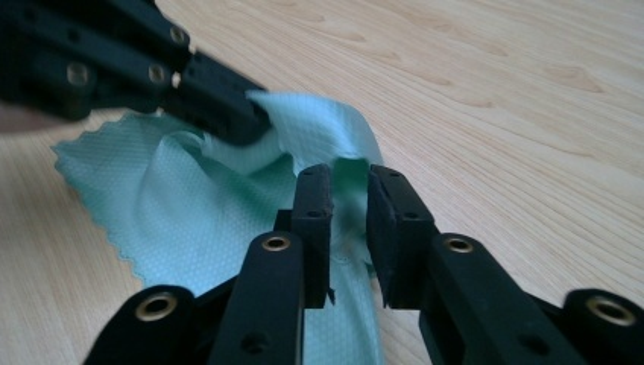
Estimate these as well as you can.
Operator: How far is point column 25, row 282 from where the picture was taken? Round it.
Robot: 17 cm
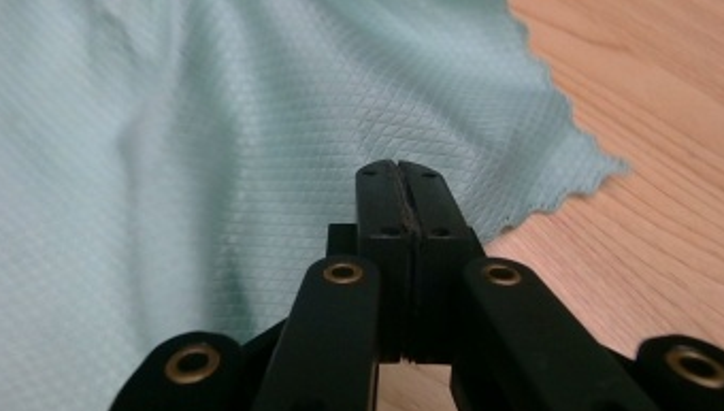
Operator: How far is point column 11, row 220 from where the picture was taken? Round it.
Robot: 12 cm
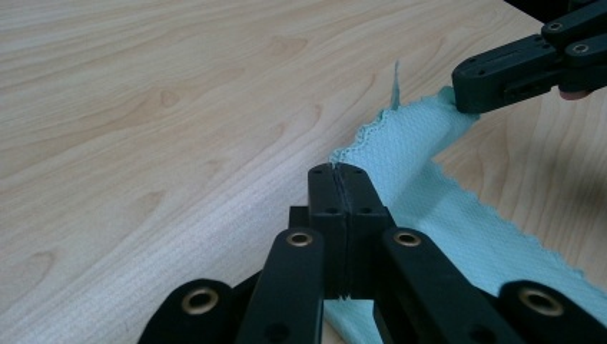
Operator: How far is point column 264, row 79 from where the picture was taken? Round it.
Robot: 22 cm
